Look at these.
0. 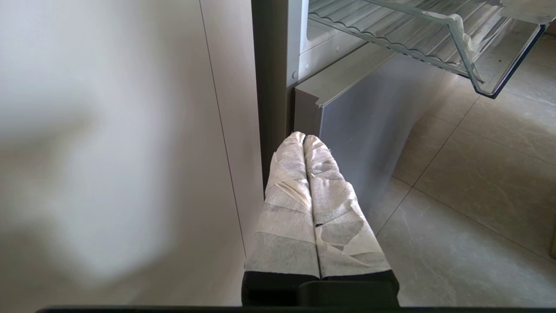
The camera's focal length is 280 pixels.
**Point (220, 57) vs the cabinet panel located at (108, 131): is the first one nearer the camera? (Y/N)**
N

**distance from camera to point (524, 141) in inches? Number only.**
57.6

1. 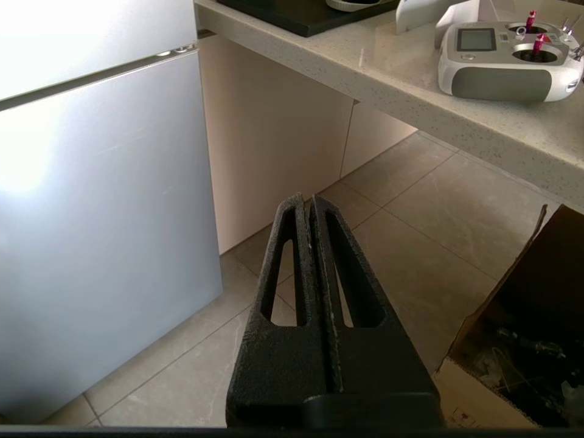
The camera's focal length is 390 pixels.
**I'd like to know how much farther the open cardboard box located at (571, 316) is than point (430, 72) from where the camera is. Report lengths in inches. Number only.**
25.8

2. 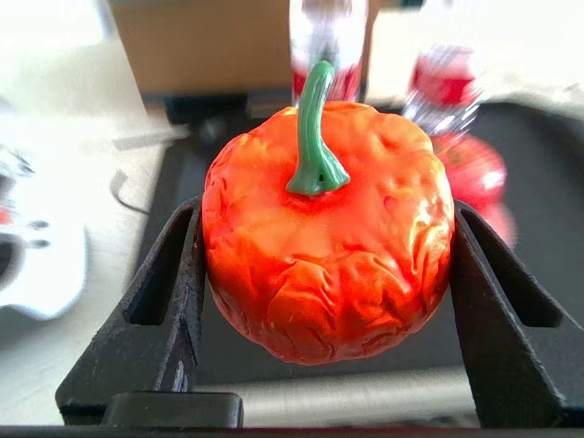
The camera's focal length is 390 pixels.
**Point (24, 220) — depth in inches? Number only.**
12.5

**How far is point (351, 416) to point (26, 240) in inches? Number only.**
10.9

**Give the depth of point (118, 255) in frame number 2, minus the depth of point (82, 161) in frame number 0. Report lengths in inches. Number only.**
3.8

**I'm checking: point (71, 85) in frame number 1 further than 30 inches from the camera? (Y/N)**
N

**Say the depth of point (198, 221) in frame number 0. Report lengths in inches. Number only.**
17.7

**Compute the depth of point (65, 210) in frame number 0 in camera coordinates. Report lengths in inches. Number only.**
10.8

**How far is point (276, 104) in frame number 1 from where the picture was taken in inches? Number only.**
41.1

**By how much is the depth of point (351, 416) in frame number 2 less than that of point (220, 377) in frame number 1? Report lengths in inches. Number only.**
31.7

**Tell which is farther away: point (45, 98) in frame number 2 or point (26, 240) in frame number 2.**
point (45, 98) in frame number 2

